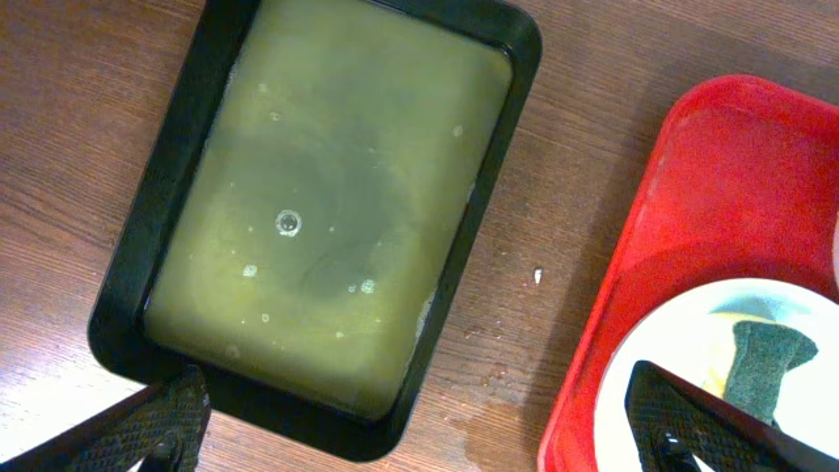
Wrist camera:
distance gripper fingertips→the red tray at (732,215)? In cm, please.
approximately 27.7 cm
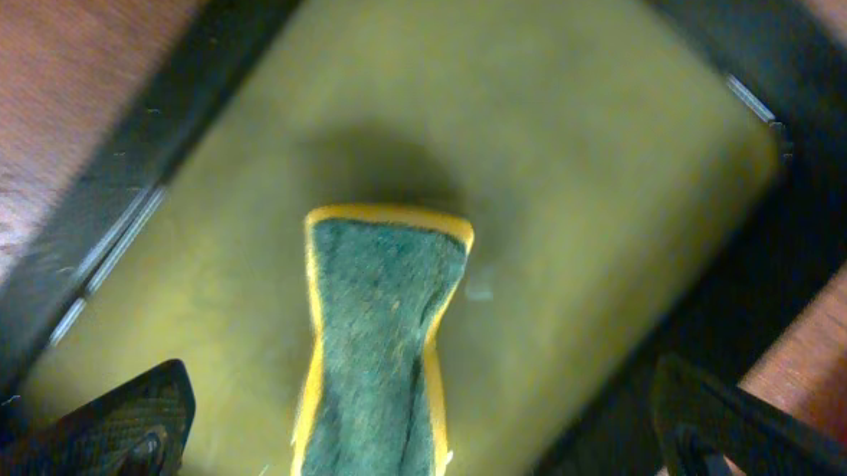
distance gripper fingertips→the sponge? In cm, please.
approximately 5.3 cm
